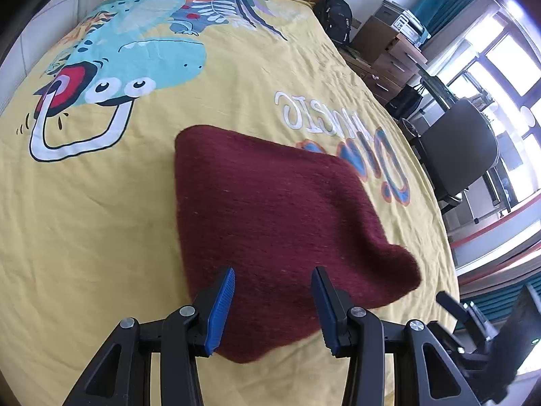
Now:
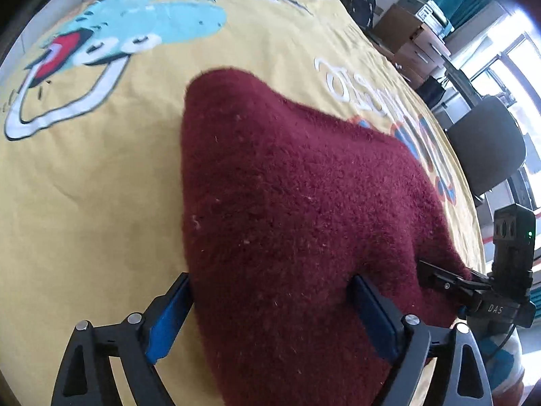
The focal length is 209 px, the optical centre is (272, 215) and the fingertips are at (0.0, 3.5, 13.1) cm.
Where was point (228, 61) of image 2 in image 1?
[204, 104]
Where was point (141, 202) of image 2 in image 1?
[152, 209]
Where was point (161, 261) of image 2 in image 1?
[167, 245]
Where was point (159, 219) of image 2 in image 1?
[166, 220]
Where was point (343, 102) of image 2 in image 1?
[295, 129]
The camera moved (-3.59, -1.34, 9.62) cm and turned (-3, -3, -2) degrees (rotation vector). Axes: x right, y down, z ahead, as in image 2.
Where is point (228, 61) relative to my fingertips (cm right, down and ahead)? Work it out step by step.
Same point in image 1: (204, 104)
Lens distortion: too large to triangulate
Estimated depth: about 20.8 cm
Right of the camera: about -5.6 cm
Down from the camera: about -19.5 cm
Offset = (right, down, depth) - fingertips = (-5.6, -19.5, 20.8) - (0.0, 3.5, 13.1) = (-5.6, -23.0, 7.7) cm
If I closed now, would that point be between the fingertips? no
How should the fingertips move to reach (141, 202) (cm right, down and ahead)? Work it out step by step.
Same point in image 1: (152, 209)
Lens distortion: too large to triangulate
Estimated depth: about 12.9 cm
Right of the camera: about -9.5 cm
Down from the camera: about -0.9 cm
Offset = (right, down, depth) - fingertips = (-9.5, -0.9, 12.9) - (0.0, 3.5, 13.1) = (-9.5, -4.4, -0.2) cm
If I closed now, would that point be between the fingertips? no
